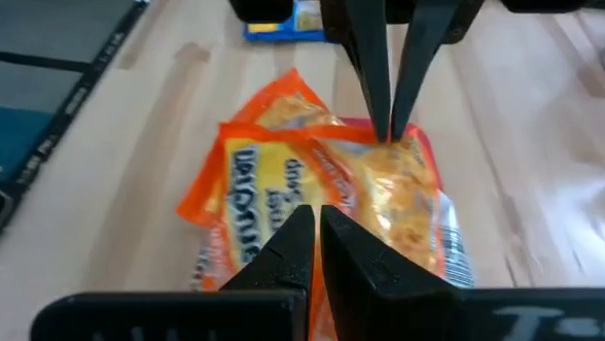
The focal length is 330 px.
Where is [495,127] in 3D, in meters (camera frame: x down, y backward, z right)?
(-0.042, -0.331, 0.189)

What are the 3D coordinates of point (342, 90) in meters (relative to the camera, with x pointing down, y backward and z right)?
(-0.082, -0.342, 0.040)

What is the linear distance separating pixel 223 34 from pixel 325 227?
34.9cm

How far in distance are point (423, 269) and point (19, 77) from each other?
6.457 feet

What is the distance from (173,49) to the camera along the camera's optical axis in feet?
1.165

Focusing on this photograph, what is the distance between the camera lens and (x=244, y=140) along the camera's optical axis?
17.2 centimetres

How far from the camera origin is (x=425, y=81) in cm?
36.2

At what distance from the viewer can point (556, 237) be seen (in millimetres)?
265

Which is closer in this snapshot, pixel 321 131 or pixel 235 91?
pixel 321 131

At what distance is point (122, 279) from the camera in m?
0.215

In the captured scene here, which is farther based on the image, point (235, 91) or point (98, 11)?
point (98, 11)

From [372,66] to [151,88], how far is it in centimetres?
25.0

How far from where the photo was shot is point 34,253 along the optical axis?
0.219m

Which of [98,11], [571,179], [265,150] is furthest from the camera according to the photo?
[98,11]

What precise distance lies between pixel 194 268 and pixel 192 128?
0.128 meters

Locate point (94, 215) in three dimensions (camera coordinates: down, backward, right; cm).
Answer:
(3.3, -23.8, -15.3)

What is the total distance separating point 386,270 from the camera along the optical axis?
0.214ft

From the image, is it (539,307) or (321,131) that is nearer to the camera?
(539,307)

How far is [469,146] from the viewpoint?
12.32 inches

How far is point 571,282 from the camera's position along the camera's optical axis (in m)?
0.245

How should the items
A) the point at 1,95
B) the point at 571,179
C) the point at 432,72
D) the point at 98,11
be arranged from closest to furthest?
the point at 571,179, the point at 432,72, the point at 1,95, the point at 98,11

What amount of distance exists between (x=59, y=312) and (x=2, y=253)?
0.851ft

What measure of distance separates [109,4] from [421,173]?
2.255 meters
